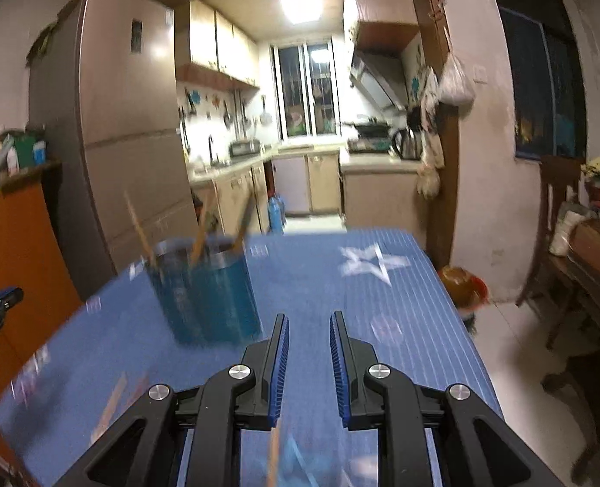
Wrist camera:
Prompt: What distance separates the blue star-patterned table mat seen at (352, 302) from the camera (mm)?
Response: 429

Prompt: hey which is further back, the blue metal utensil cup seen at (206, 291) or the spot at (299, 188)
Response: spot at (299, 188)

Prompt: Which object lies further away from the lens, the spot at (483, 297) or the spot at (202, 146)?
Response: spot at (202, 146)

